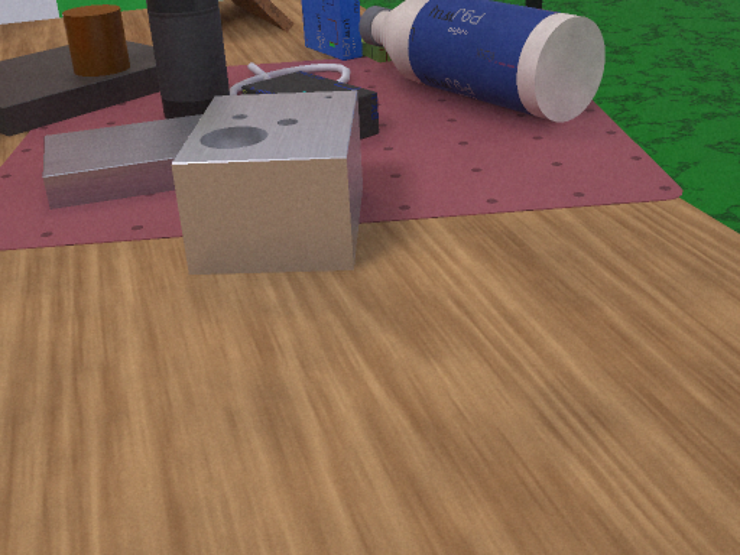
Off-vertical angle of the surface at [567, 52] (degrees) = 0°
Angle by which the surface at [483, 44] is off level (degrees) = 64°
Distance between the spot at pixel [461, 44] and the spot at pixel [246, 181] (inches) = 10.2 in
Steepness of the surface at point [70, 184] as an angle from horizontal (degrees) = 90°
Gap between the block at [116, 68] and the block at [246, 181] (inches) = 8.0 in
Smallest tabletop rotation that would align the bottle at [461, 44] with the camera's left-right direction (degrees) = 52°
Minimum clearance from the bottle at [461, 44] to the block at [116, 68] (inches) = 5.1 in
